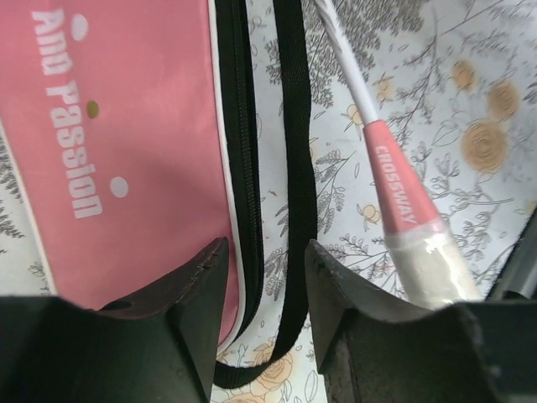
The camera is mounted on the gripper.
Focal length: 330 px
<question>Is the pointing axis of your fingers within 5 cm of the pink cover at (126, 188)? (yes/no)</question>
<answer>No</answer>
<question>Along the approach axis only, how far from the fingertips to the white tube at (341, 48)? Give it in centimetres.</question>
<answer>Approximately 5.1 cm</answer>
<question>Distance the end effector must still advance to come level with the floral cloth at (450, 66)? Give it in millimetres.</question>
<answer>Approximately 153 mm</answer>
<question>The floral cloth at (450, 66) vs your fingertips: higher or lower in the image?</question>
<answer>Higher</answer>
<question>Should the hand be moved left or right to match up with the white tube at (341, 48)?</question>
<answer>Right</answer>
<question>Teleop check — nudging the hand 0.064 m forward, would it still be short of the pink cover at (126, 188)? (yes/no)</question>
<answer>No</answer>
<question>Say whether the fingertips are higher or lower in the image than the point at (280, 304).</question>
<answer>Higher</answer>
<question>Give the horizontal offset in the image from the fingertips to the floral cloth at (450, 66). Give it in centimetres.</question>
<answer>Right by 13.5 cm</answer>
